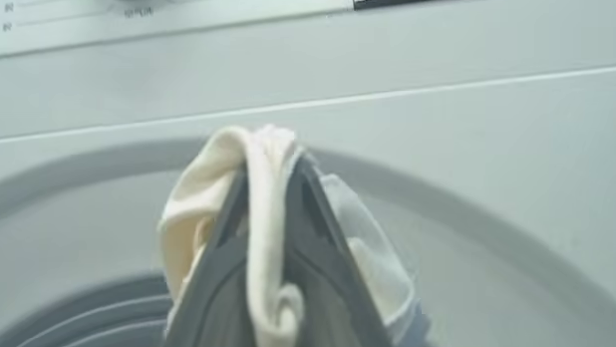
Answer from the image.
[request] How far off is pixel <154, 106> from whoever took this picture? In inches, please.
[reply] 8.0 in from the camera.
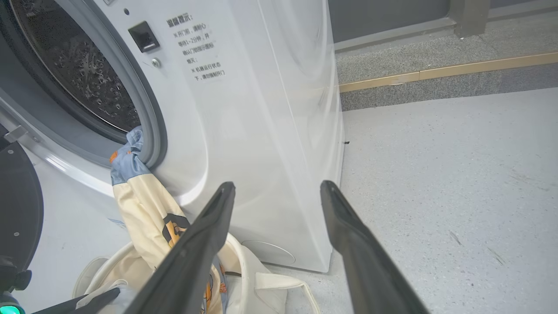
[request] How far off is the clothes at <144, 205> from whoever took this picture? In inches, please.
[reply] 13.5 in from the camera.
